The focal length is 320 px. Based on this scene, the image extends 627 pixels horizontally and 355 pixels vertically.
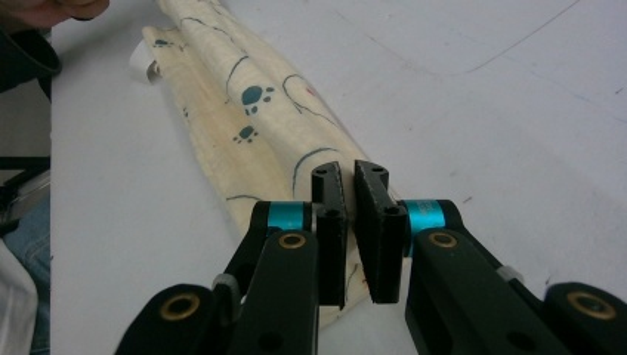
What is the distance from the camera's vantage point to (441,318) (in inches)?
2.37

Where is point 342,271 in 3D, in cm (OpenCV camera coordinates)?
(0.7, 2.3, 7.7)

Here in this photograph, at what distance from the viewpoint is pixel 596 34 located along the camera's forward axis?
0.545 feet

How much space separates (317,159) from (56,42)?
1.510 feet

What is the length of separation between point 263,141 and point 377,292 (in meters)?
0.130

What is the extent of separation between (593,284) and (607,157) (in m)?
0.056

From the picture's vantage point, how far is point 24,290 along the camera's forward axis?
11.99 inches

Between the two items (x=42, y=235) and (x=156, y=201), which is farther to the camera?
(x=42, y=235)

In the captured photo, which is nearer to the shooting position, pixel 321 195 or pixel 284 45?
pixel 321 195

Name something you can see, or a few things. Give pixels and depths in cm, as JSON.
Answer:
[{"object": "cloth", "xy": [258, 111], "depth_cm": 16.1}, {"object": "small white label", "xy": [141, 62], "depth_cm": 27.9}]

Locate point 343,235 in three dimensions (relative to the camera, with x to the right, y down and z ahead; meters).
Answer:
(0.007, 0.014, 0.076)

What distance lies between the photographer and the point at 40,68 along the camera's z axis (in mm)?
330

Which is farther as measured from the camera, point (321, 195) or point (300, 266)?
point (321, 195)

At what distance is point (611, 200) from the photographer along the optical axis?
0.126 metres

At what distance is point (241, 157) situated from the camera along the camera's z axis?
0.193m

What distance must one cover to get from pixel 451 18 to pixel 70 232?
29.0 centimetres

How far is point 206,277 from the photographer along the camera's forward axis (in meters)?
0.165

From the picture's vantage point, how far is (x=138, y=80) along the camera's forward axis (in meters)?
0.290
